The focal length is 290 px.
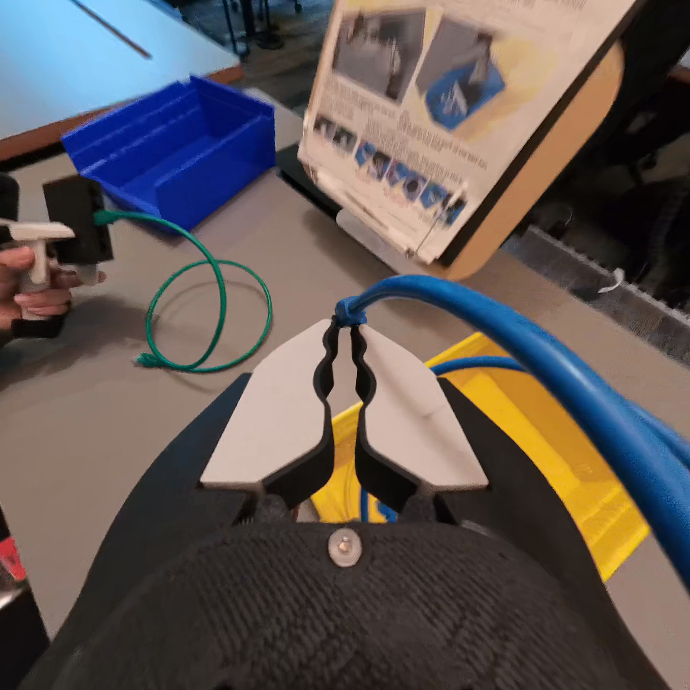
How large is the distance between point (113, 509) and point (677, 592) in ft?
1.980

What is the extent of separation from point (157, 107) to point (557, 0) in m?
0.635

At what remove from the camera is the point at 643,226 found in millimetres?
1472

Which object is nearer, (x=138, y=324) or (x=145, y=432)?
(x=145, y=432)

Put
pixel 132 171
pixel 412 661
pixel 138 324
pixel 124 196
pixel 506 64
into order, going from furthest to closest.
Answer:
pixel 132 171 → pixel 124 196 → pixel 138 324 → pixel 506 64 → pixel 412 661

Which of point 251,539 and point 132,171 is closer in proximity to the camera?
point 251,539

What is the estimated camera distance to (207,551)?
49mm

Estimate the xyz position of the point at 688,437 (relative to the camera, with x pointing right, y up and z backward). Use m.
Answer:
(0.442, -0.120, -0.373)

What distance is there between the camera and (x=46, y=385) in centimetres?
38.0

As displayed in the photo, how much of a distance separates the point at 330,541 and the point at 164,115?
781mm

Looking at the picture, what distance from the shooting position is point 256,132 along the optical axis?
516 mm

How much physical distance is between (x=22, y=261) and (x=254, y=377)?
14.90 inches

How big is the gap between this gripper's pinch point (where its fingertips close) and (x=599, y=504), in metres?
0.340

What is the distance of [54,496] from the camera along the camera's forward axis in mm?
323

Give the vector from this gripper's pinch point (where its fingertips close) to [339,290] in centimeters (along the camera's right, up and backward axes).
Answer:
(-1.0, 8.0, -32.3)

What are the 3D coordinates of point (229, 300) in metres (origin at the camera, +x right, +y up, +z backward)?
(-0.180, 0.069, -0.452)

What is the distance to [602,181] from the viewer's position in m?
1.684

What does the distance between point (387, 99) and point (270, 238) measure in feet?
0.885

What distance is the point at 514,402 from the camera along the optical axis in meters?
0.382

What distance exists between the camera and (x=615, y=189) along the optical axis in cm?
165.3

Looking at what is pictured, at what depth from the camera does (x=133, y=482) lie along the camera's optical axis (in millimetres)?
332

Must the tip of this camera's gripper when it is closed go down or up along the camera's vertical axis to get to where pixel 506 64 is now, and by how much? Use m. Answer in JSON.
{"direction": "up", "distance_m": 0.252}

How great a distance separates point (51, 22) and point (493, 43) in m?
1.245

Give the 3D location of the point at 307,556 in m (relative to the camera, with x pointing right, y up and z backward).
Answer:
(-0.006, -0.036, -0.049)

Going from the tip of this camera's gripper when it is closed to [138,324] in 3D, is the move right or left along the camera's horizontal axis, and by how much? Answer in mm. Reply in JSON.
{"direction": "left", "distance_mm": 304}

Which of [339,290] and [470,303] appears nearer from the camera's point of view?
[470,303]

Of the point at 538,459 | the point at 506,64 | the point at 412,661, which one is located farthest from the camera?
the point at 538,459
